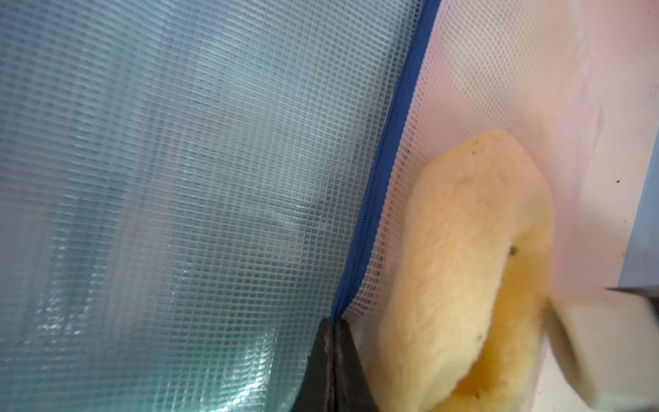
> Tell me how far it is between the point at (358,203) and the point at (345,115).
(A) 3.8 cm (B) 2.0 cm (C) 7.3 cm (D) 13.8 cm
A
> For this image, determine the depth of the point at (358,203).
(A) 16.3 cm (B) 11.1 cm
B
> At what distance from the camera does the point at (59,315) appear?
(A) 4.7 cm (B) 2.1 cm (C) 3.2 cm (D) 7.1 cm
D
> Say the depth of the point at (380,105).
(A) 10.5 cm (B) 21.5 cm
A
> From this vantage point, how far off is the point at (345,115)?
(A) 2.8 cm (B) 1.5 cm (C) 10.1 cm (D) 5.3 cm
C
